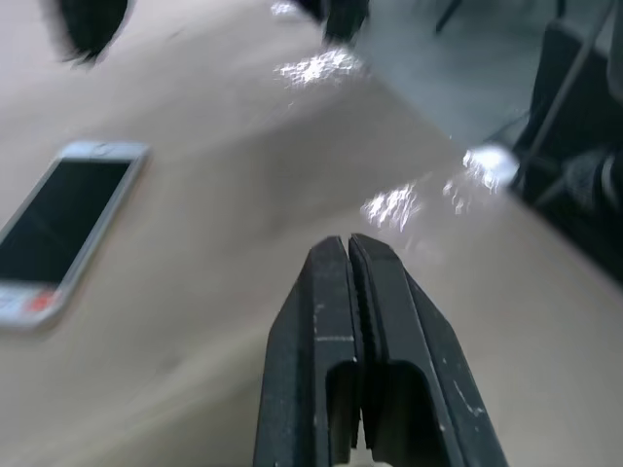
Q: Tell me the distance from the viewpoint to point (460, 183). (Unit: mm) A rough figure will do.
A: 198 mm
Q: Which is farther away in this picture, point (157, 363) or point (199, 17)?
A: point (199, 17)
Q: If I'm looking through this camera, how far away is point (277, 118) (mm)? A rough figure will do.
A: 244 mm
